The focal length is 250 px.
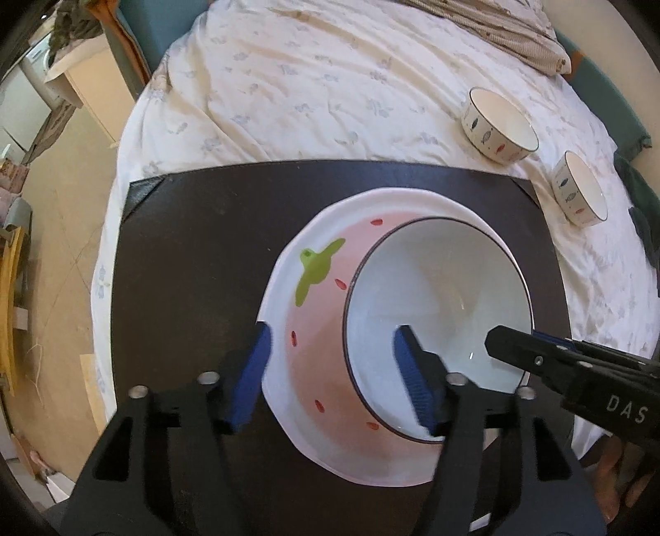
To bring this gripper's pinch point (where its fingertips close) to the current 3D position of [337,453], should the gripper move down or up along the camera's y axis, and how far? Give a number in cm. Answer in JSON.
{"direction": "down", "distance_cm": 7.4}

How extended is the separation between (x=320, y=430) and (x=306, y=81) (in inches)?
13.94

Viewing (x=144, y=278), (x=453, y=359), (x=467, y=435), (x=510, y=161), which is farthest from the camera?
(x=510, y=161)

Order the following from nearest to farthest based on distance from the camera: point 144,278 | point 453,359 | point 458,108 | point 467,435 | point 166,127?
point 467,435 → point 453,359 → point 144,278 → point 166,127 → point 458,108

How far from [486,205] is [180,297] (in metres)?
0.306

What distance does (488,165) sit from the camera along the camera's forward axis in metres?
0.255

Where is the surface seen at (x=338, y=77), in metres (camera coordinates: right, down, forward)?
(0.009, -0.248, 0.269)

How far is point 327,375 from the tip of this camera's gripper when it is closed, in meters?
0.040

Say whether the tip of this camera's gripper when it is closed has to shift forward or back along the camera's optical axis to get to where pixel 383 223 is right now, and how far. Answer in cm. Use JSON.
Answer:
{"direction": "forward", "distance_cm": 4.2}

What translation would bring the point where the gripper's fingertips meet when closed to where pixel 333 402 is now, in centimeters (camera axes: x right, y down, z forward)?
(0.1, 5.1, 1.1)

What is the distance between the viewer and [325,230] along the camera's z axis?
0.511 feet

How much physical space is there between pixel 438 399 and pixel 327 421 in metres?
0.090

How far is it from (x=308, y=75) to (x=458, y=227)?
0.930ft

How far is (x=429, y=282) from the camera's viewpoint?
147mm

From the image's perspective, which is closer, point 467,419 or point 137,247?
point 467,419

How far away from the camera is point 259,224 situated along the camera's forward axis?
0.197m

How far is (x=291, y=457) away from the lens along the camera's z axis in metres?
0.149

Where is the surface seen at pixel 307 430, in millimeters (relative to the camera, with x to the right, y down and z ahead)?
(-14, 94, 122)

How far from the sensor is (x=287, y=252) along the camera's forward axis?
14.5 centimetres

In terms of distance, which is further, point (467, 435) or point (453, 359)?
point (453, 359)

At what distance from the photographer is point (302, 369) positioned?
5.70 inches

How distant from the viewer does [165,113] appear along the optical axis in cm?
21.9

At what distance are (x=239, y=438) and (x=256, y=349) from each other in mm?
118

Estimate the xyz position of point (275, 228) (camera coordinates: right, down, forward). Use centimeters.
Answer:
(-4.5, -2.9, 19.8)

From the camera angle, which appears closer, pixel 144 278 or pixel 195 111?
pixel 144 278

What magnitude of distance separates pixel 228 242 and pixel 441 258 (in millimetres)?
155

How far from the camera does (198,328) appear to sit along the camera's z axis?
0.168 m
